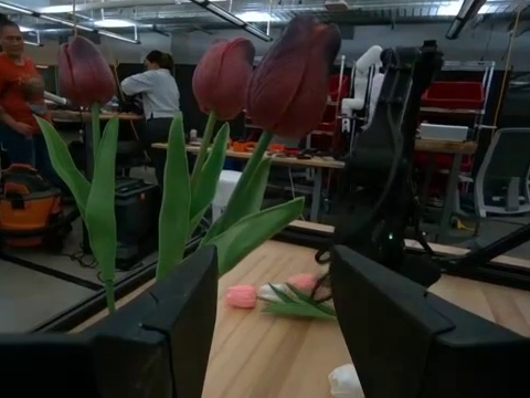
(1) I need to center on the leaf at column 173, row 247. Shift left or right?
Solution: Looks like left.
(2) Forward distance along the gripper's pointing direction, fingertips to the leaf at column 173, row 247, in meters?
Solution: The leaf at column 173, row 247 is 0.078 m ahead.
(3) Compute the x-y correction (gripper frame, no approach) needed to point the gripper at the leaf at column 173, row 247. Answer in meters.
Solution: You'd move 0.050 m to the left and 0.034 m down.
